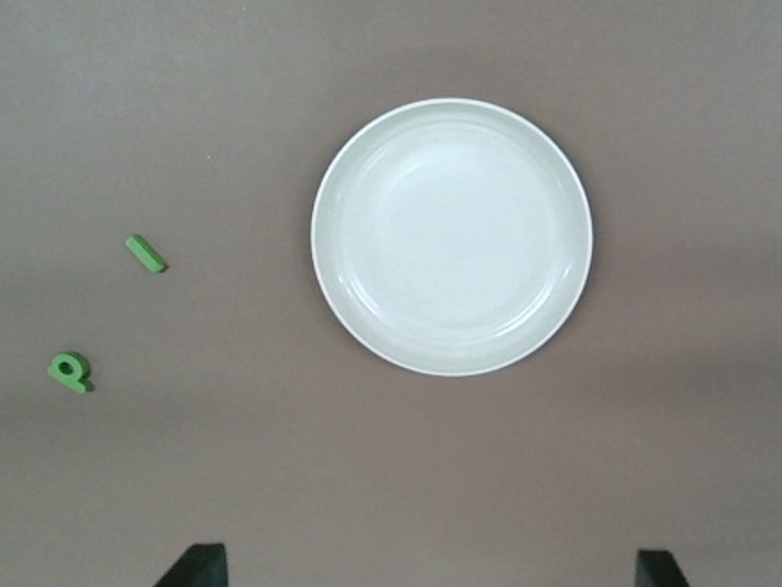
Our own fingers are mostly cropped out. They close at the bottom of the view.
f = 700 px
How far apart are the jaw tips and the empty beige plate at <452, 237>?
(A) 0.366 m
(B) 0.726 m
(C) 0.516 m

(A)

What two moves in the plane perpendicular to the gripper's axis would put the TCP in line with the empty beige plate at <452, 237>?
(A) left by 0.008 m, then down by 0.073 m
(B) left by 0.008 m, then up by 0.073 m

(B)

